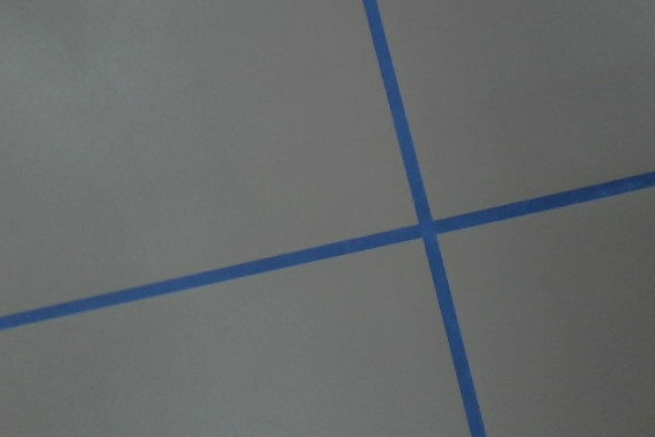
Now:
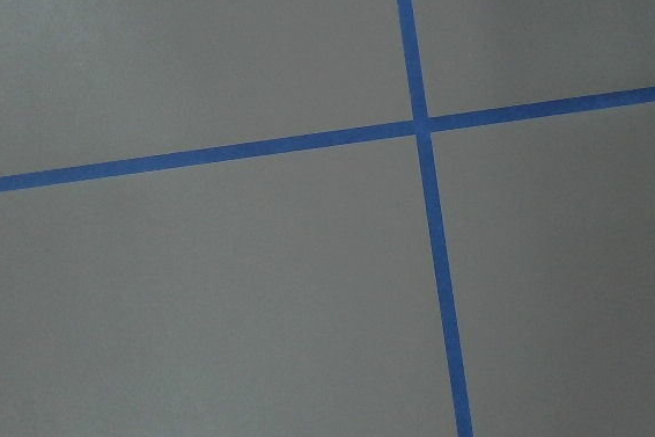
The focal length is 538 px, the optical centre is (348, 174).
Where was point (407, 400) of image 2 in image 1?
out of view
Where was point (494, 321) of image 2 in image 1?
[517, 415]
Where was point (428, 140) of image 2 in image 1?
[435, 242]
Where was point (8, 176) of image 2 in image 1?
[60, 304]
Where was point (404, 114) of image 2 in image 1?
[409, 219]
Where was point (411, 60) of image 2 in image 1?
[411, 167]
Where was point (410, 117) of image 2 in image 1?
[415, 222]
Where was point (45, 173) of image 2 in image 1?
[92, 298]
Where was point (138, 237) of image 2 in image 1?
[176, 352]
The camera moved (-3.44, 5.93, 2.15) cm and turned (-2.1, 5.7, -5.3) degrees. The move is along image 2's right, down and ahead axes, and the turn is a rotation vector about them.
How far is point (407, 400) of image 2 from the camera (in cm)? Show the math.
In image 1: out of view, so can't triangulate
Depth ≈ 35.1 cm
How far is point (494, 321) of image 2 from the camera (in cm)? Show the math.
In image 1: (517, 415)
Lens distortion: small
Corrected for the turn = (517, 415) rotated by (2.1, -5.7, 5.3) degrees = (437, 398)
Disparity in y = 398 - 321 = 77 px
Pixels from centre = 398 - 174 = 224 px
Depth = (focal length * move down - pixels from centre * move ahead) / disparity = (538 * 5.93 - 224 * 2.15) / 77 = (3190.34 - 481.6) / 77 = 2708.74 / 77 = 35.2 cm
